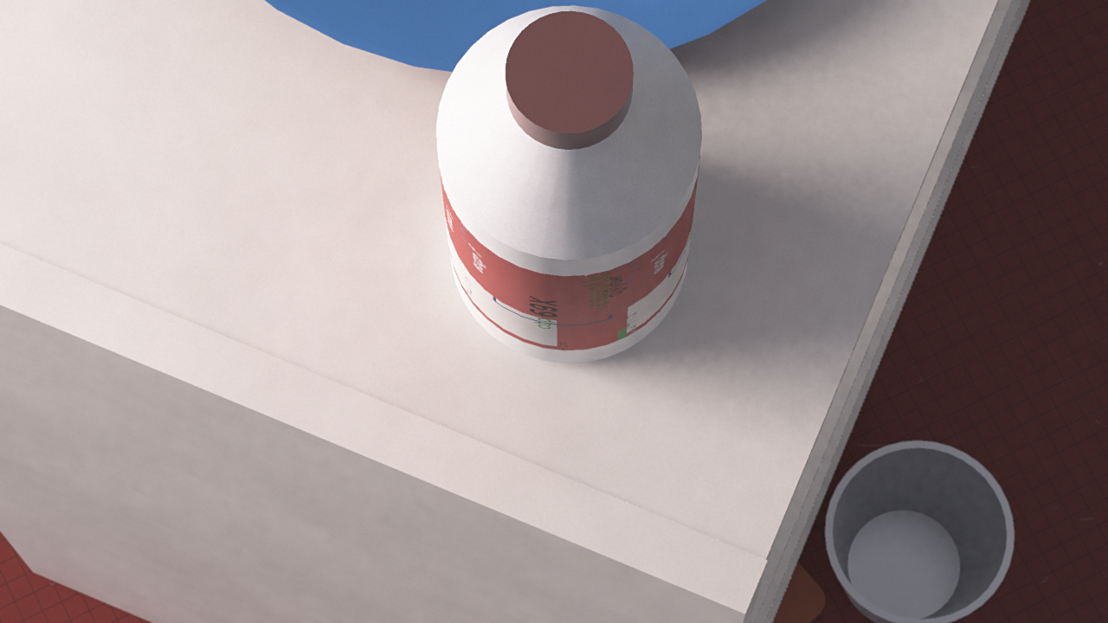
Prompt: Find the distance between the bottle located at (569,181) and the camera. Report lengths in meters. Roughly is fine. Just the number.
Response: 0.9

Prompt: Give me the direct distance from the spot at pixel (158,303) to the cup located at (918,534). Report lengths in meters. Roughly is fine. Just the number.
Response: 0.6

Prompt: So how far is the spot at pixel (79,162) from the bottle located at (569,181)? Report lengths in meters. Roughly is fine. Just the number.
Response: 0.2

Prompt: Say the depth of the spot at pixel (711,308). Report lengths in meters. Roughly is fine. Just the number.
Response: 1.0

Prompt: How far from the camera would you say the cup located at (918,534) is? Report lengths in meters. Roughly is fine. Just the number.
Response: 1.6

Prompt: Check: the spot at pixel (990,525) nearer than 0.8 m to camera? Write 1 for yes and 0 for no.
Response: 0

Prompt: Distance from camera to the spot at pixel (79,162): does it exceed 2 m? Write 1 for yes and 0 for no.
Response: 0

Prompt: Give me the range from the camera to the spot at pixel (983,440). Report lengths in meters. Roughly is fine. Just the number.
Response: 1.6

